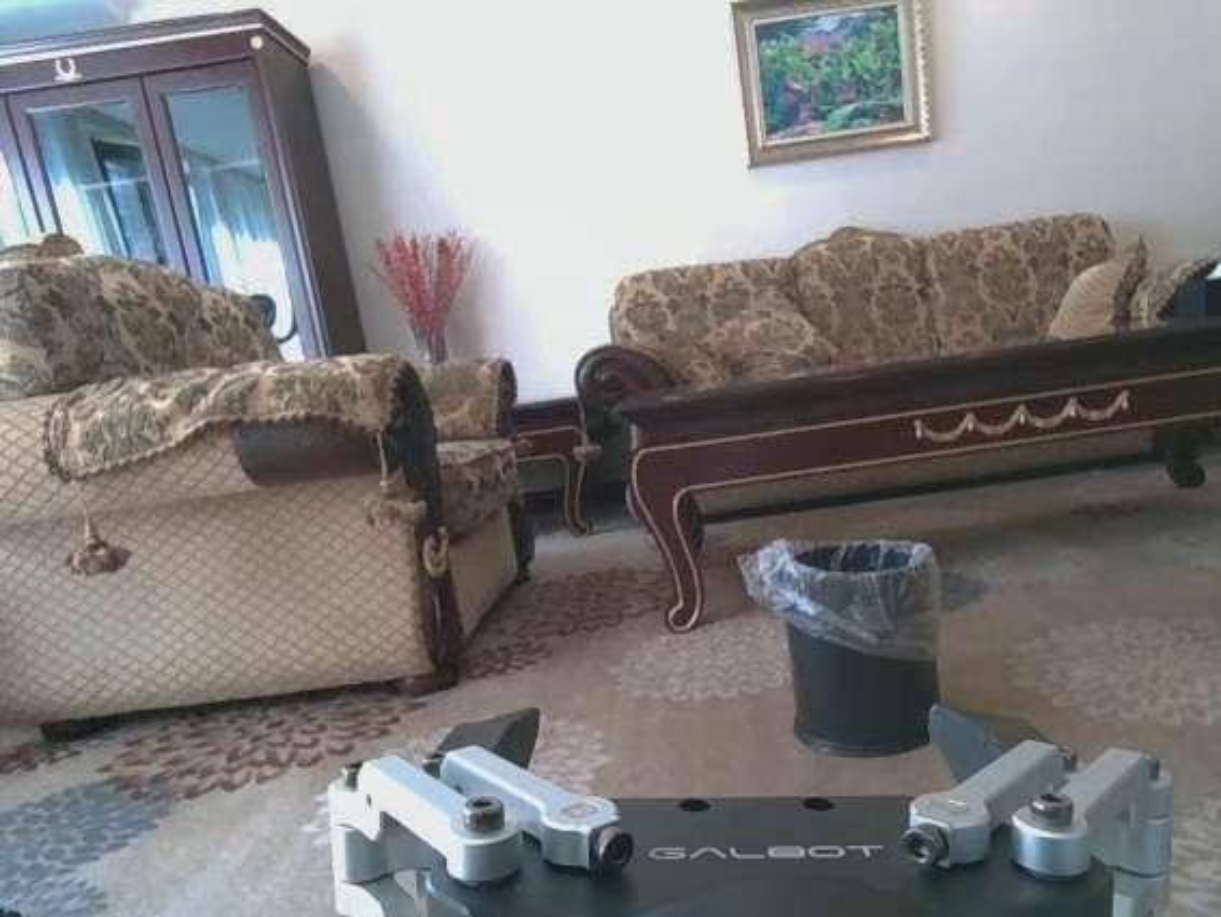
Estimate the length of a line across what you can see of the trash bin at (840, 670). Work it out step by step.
Actual size ≈ 33.2 cm
Edges: (840, 544), (840, 754)
Size in pixels = 754 − 544 = 210 px
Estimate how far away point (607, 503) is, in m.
3.615
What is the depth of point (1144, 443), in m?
2.914
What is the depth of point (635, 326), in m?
3.159
